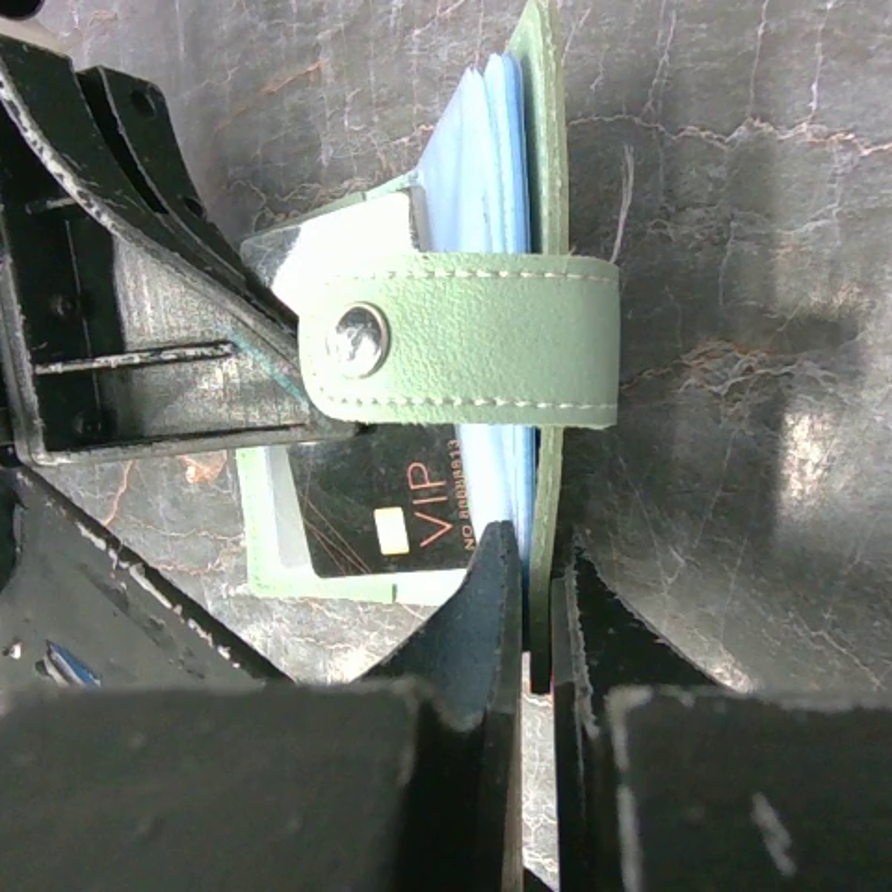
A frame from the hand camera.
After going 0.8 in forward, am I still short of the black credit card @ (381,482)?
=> Yes.
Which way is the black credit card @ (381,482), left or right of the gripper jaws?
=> The answer is left.
